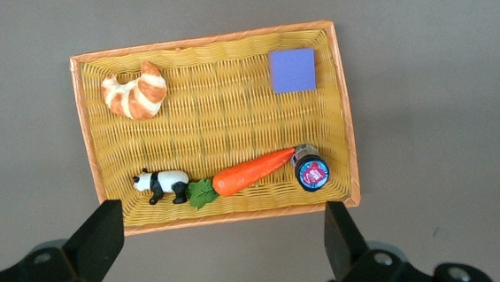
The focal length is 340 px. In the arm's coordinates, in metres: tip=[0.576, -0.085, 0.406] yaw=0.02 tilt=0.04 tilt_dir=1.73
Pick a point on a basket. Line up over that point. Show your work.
Basket: at (221, 118)
Spot straight below the gripper: (240, 117)
Gap right in the image ≈ -0.032 m
Gap up in the image ≈ -0.001 m
Image right, in the arm's axes = (cos(yaw), sin(yaw)) = (cos(0.02), sin(0.02)) = (1.000, 0.020)
Image up, in the arm's axes = (-sin(yaw), cos(yaw)) = (-0.020, 1.000)
Move = gap right × image right + gap up × image up = -0.032 × (1.000, 0.020) + (-0.001) × (-0.020, 1.000) = (-0.032, -0.002) m
Target = tip + move = (0.576, -0.085) + (-0.032, -0.002) = (0.544, -0.087) m
Distance to move = √((-0.032)² + (-0.002)²) = 0.032 m
Lined up before the move (within 0.02 m)? 0.032 ≥ 0.02, so no
